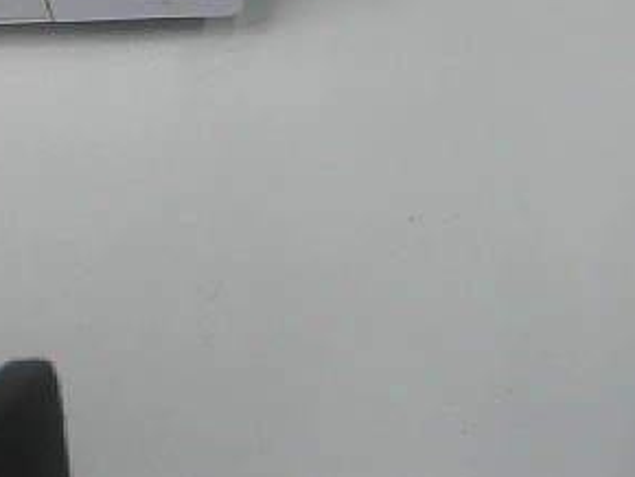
* **the spot at (548, 51) depth beyond the spot at (206, 298):** 6.8 cm
* **the spot at (342, 31) depth beyond the spot at (198, 416):** 11.8 cm
* **dist the spot at (548, 51) to the spot at (198, 416):** 23.7 cm
